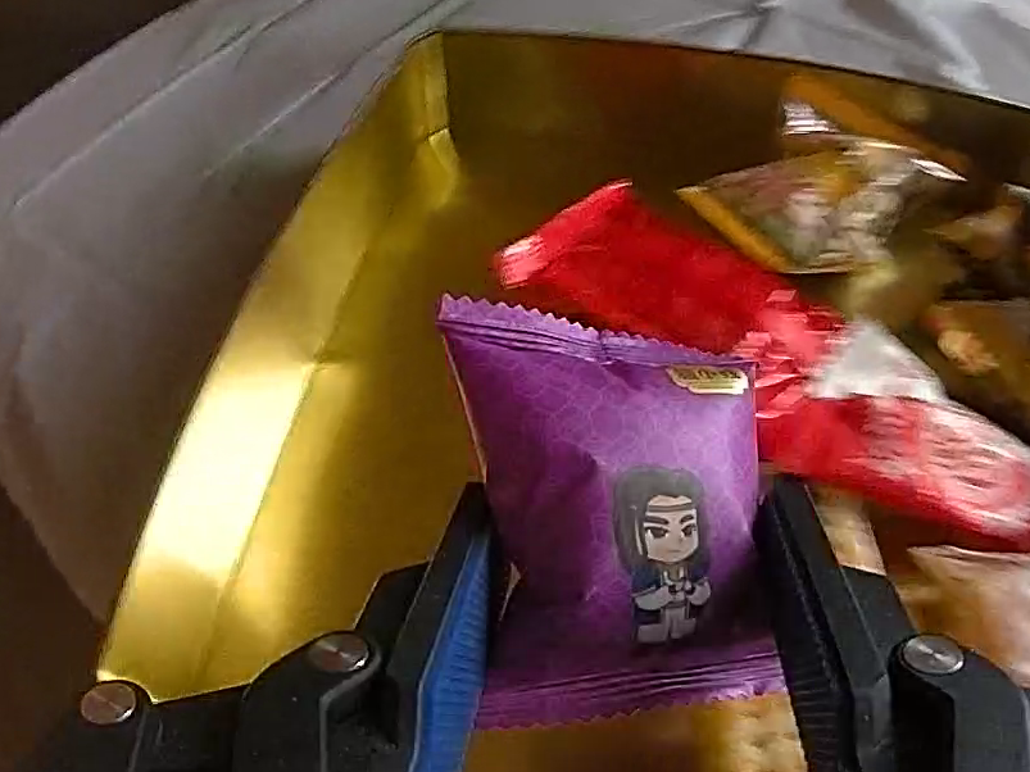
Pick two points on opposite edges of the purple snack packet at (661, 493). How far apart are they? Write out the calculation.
Physical size ≈ 3.8 cm
Edge pixels: (493, 510), (760, 484)
Size in the image = √((760 − 493)² + (510 − 484)²) = 268 px
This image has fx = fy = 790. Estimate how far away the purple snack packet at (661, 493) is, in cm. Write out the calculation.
Depth = focal length × physical size / size in the image = 790 × 3.8 / 268 = 11.2 cm
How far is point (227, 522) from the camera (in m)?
0.189
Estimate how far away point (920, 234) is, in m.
0.301
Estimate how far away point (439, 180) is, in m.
0.311
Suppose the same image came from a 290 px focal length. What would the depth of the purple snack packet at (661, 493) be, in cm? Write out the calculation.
Depth = focal length × physical size / size in the image = 290 × 3.8 / 268 = 4.1 cm
